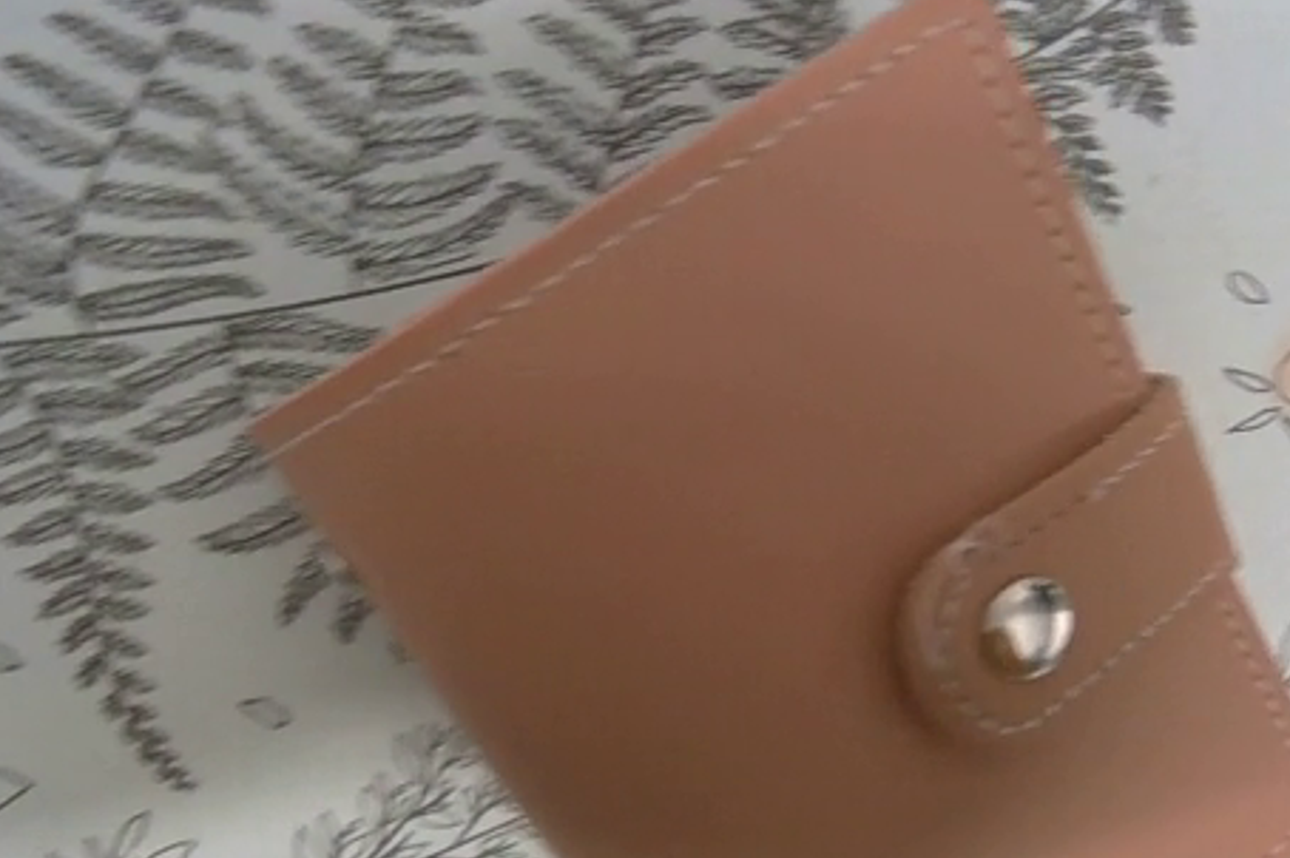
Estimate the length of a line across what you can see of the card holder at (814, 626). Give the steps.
Actual span ~ 7.6 cm
Edges: (541, 830), (1182, 414)
Span in the image = sqrt((1182 - 541)**2 + (830 - 414)**2) = 764 px
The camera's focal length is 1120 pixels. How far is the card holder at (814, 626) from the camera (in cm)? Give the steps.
Distance from the camera = focal length * actual span / span in the image = 1120 * 7.6 / 764 = 11.1 cm
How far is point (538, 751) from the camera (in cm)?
10.6
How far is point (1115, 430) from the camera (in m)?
0.11
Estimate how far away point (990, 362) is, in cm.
10.3
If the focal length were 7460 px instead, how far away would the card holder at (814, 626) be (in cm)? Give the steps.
Distance from the camera = focal length * actual span / span in the image = 7460 * 7.6 / 764 = 74.2 cm
